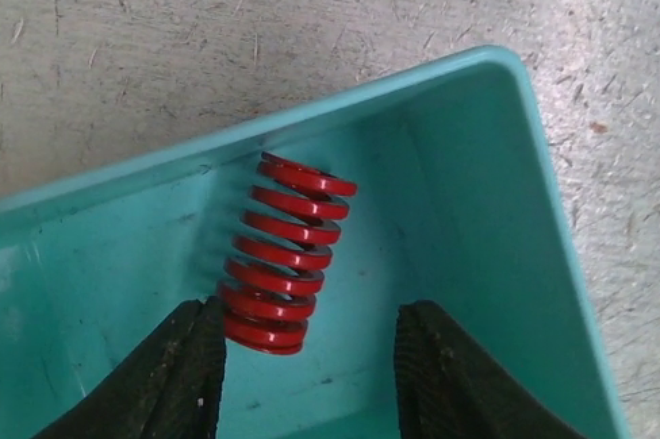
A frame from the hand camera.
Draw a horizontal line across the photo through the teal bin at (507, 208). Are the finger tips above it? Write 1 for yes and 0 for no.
0.
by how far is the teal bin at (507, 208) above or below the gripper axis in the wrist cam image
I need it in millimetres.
Up 6 mm.
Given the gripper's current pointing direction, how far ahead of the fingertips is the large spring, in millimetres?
43 mm.
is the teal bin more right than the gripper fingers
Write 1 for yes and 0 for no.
1
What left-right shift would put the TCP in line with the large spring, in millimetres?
Left 8 mm.
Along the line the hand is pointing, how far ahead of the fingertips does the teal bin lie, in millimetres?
32 mm.
